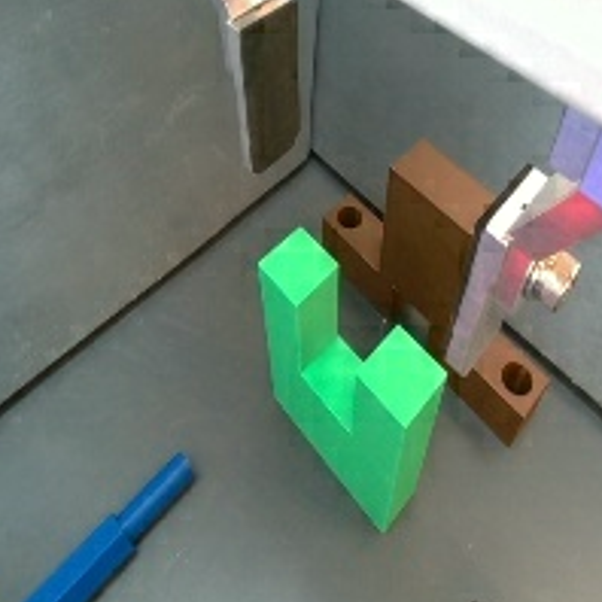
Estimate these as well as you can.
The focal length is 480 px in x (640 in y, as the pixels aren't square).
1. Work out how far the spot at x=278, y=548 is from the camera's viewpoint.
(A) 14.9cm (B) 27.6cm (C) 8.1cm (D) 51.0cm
(B)
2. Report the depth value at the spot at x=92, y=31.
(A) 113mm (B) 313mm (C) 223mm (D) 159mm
(B)
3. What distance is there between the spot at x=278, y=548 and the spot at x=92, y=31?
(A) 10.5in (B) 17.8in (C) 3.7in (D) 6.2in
(A)
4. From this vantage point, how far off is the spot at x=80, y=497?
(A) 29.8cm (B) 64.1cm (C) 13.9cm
(A)
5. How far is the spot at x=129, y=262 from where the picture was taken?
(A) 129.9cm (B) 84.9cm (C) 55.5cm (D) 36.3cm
(D)
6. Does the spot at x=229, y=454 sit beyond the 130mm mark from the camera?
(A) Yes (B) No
(A)
